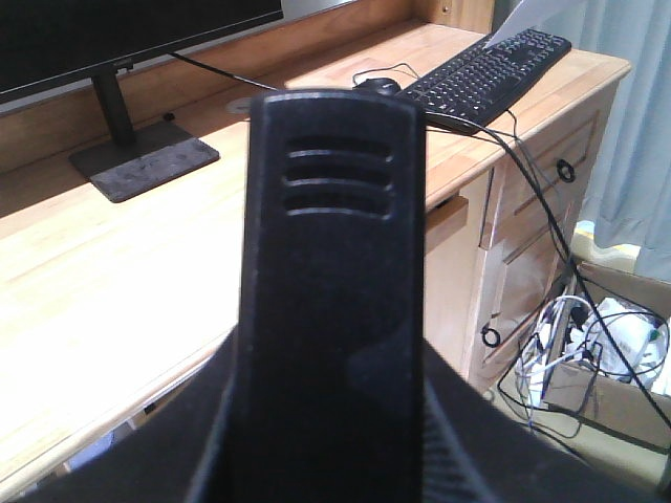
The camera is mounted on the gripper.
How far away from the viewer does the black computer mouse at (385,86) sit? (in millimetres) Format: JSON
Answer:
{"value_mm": 873}
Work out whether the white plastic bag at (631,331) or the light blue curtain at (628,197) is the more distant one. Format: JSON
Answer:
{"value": "light blue curtain"}
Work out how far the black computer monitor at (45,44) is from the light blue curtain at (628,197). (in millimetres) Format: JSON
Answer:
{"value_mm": 1528}
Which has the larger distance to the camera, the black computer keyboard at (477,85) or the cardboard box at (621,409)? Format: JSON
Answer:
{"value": "cardboard box"}
